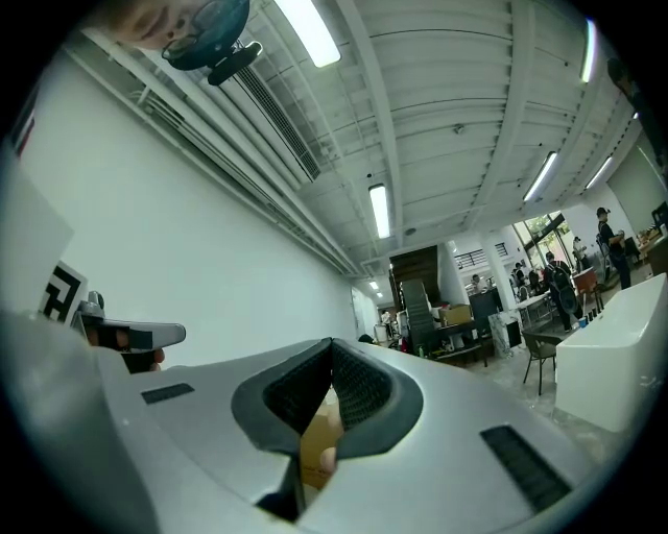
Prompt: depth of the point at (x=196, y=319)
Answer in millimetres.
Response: 836 mm

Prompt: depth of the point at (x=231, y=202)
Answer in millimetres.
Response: 1381 mm

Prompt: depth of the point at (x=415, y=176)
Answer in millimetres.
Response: 1831 mm

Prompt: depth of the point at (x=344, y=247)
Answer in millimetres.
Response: 3388 mm

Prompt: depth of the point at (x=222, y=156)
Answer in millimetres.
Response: 1099 mm

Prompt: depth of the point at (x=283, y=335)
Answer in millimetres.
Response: 1589 mm

